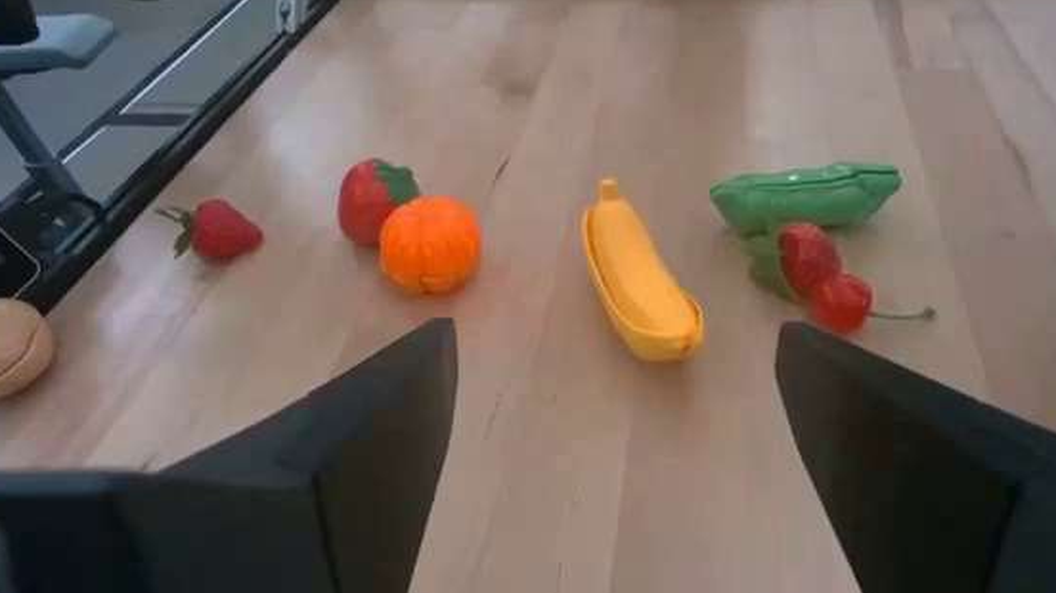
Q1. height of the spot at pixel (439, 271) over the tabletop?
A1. 2.2 centimetres

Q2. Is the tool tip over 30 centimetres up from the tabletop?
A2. no

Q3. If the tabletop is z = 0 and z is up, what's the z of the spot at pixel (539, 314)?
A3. 0.0 centimetres

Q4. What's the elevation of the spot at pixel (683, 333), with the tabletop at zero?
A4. 3.4 centimetres

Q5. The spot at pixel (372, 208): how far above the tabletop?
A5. 3.1 centimetres

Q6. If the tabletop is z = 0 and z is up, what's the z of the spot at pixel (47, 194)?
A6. 3.5 centimetres

